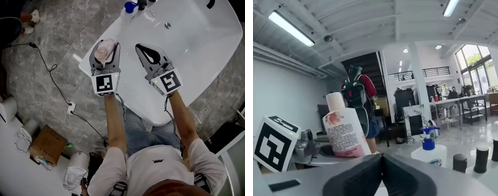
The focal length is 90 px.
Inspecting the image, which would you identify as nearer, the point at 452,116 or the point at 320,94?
the point at 452,116

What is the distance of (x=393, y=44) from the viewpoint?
268.9cm

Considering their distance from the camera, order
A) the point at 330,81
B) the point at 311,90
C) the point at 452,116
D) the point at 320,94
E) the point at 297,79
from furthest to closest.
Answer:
1. the point at 330,81
2. the point at 320,94
3. the point at 311,90
4. the point at 297,79
5. the point at 452,116

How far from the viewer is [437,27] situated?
218.9cm

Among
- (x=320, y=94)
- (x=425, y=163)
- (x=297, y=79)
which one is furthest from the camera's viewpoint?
(x=320, y=94)

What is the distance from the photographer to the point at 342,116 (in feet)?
0.487

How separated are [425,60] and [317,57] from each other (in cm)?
681.0

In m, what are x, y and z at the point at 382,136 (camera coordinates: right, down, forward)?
(0.193, 1.078, 2.468)

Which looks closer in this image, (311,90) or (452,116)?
(452,116)

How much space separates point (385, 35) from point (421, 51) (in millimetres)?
5122

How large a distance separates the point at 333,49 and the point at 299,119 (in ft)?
8.397

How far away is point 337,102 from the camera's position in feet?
0.523

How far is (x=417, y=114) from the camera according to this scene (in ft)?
6.285

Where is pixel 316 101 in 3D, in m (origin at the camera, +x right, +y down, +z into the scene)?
(-2.452, 0.111, 3.549)

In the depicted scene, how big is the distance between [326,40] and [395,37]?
189.1 cm

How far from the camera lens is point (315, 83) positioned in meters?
3.698

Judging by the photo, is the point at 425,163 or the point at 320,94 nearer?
the point at 425,163

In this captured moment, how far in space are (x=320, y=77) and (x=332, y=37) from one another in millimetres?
2438

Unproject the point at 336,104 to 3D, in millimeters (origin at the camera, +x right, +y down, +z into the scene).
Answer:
(-68, 11, 158)

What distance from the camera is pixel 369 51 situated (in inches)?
116.83

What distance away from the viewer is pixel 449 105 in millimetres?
2081

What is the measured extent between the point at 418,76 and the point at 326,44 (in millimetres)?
2843

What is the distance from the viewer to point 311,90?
3.406m
